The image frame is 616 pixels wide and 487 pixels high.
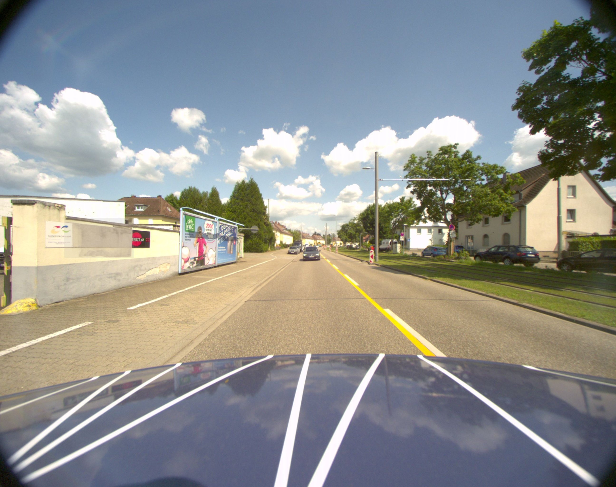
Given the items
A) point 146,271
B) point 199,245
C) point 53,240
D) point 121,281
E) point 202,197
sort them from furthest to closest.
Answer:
point 202,197 > point 199,245 > point 146,271 > point 121,281 > point 53,240

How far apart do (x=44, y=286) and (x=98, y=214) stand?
15.1 meters

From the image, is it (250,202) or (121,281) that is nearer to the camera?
(121,281)

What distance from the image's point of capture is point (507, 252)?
16770 mm

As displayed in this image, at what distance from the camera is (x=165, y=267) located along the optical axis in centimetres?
890

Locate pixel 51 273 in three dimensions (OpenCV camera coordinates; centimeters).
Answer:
(-593, 62, 497)

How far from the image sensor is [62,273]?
5200mm

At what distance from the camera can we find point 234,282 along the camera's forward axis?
9.28 meters

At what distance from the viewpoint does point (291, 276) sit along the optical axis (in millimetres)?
11610

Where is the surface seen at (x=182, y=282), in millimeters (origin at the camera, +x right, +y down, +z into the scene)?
(-5262, 1498, 8968)

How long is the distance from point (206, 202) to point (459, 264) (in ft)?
177

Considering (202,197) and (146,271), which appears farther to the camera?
(202,197)

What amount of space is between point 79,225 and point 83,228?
6.1 inches

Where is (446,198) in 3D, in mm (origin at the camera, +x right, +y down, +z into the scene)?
(14271, -4863, 22467)

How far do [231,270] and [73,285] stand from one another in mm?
8400

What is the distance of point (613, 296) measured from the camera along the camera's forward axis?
284 inches

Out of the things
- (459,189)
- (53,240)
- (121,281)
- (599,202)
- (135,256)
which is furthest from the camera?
(599,202)

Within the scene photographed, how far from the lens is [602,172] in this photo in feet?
39.7

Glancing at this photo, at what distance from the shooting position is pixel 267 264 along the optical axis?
60.7 ft

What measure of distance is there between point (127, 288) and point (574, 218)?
142 feet

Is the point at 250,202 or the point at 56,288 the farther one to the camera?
the point at 250,202

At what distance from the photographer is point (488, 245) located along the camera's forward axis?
106 feet

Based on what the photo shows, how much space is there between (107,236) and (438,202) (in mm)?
30633
